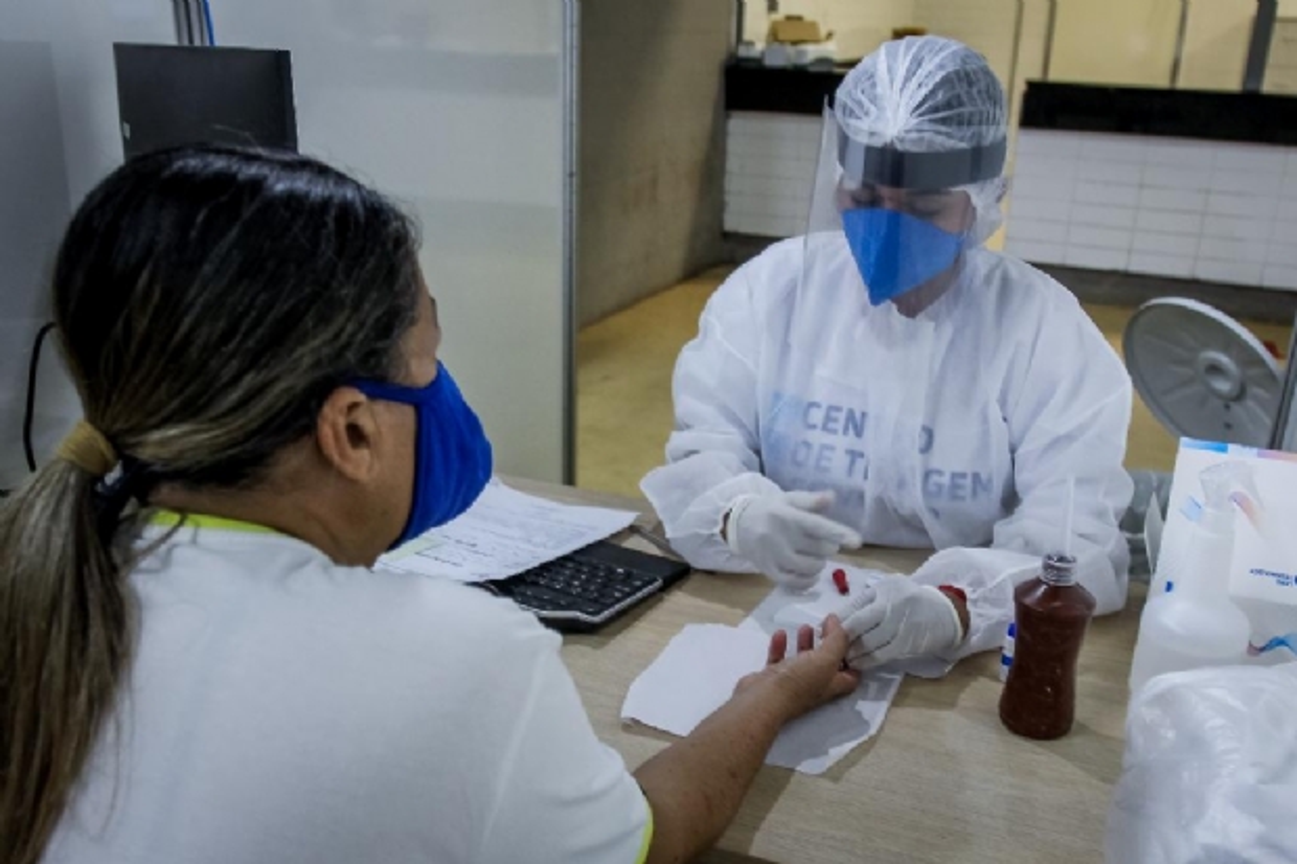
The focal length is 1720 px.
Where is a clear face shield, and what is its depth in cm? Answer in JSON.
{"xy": [900, 210], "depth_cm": 200.2}
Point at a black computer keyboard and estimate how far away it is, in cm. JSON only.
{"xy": [590, 584], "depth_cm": 185.3}
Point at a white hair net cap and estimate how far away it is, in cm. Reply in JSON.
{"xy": [929, 109], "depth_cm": 197.8}
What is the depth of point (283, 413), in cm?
128.5
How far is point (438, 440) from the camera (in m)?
1.428
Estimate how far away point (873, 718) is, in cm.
164.1
